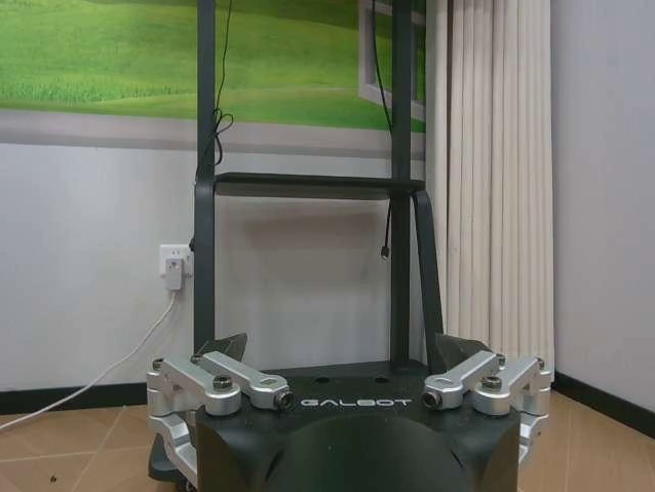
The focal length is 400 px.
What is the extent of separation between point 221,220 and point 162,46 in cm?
48.1

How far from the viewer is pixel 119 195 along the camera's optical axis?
40.91 inches

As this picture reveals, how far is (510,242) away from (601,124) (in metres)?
0.373

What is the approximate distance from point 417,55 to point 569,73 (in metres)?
0.425

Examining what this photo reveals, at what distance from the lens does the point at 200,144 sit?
95.4cm

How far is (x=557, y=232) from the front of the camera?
3.860 ft

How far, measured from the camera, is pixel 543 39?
1139 millimetres

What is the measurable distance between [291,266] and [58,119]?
0.706 m

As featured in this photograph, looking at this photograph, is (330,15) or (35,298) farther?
(330,15)

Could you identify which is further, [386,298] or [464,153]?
[386,298]

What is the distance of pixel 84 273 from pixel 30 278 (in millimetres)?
126

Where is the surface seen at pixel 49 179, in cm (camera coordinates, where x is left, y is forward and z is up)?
(70.4, 100.0, 16.9)

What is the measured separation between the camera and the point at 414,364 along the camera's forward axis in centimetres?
113.8

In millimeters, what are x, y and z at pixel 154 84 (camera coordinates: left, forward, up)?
(457, 1050, 426)

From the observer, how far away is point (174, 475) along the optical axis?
0.639 m

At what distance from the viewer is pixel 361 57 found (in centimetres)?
117.5

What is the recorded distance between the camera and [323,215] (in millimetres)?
1164

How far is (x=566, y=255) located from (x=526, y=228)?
0.144m

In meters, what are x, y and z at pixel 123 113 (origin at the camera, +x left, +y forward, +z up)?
(0.532, 1.035, 0.346)

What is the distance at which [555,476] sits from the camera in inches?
30.66
